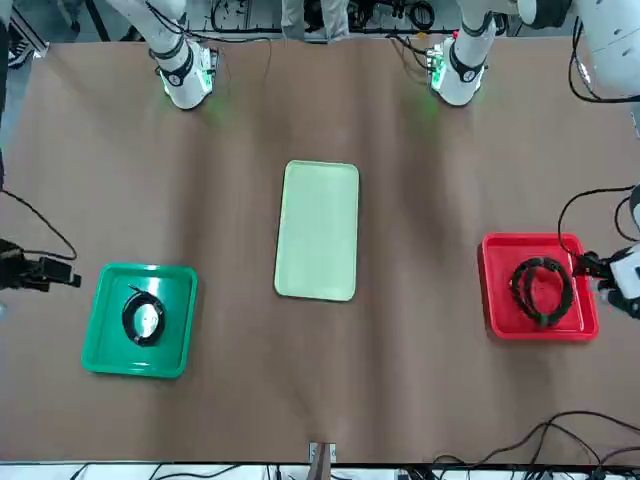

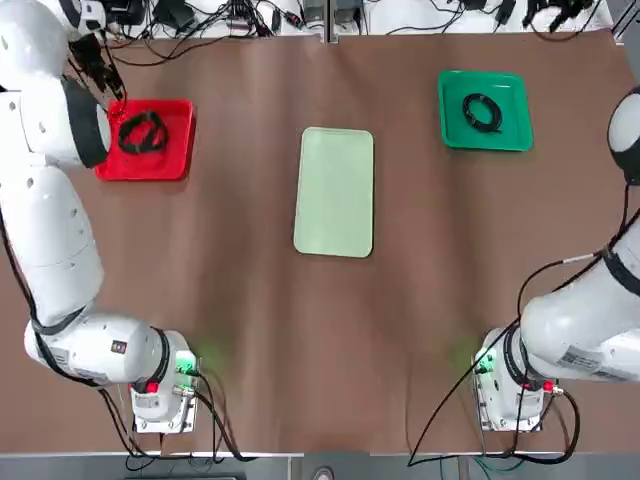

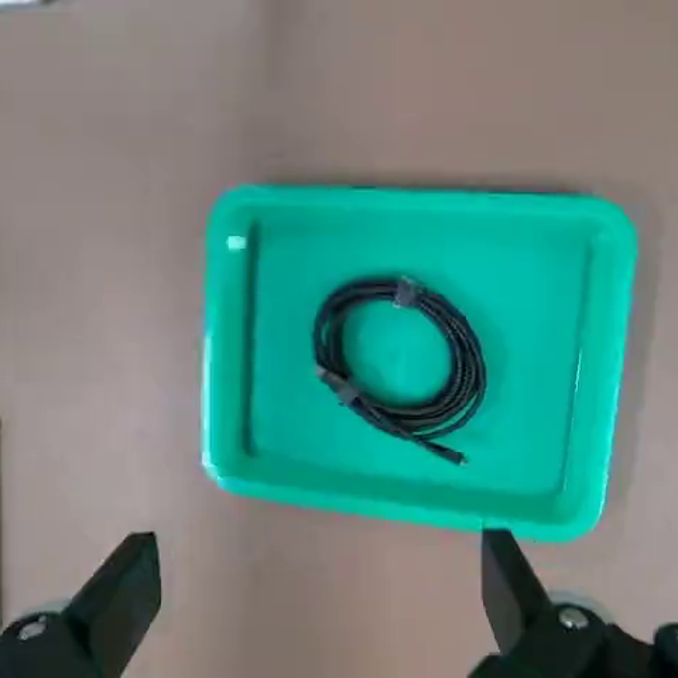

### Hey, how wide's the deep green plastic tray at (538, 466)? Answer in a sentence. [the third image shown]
I'd say 33.6 cm.

